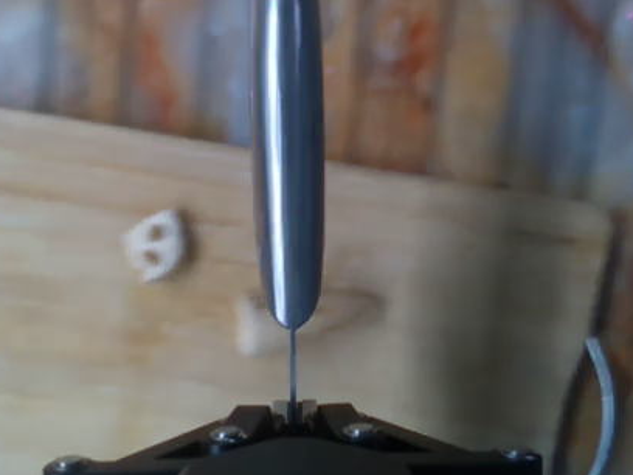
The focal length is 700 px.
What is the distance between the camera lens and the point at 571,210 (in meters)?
0.351

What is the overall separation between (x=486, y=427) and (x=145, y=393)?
0.570ft

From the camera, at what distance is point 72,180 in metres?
0.344

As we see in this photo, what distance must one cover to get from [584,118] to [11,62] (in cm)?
29.4

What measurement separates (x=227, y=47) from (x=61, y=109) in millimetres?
91

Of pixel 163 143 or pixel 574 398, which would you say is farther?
pixel 574 398

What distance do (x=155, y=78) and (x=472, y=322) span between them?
20.3 centimetres

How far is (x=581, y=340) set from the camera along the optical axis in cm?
35.7

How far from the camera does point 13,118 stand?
0.341 metres

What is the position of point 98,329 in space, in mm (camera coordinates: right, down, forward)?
(-109, 46, 351)

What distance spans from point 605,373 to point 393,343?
0.113 metres

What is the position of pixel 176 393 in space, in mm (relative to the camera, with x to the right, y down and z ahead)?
(-71, 79, 355)

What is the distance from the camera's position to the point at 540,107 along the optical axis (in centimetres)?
36.2

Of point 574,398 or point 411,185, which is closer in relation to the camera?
point 411,185

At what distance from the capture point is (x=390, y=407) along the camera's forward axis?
35.8 cm

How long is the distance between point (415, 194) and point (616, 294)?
122mm

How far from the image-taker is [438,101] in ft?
1.181

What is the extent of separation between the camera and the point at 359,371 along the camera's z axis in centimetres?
35.6

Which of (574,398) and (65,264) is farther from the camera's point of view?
(574,398)

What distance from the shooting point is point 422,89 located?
1.179 feet

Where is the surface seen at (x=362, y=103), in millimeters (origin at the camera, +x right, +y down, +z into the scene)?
(24, -69, 359)
